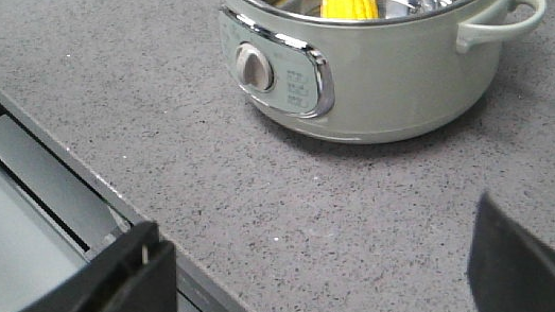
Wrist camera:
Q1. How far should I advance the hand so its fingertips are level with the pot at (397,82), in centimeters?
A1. About 26.2 cm

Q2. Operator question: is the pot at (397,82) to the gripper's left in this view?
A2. Nope

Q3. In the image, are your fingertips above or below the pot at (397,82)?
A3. Below

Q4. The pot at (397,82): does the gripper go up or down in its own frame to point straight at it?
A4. Down

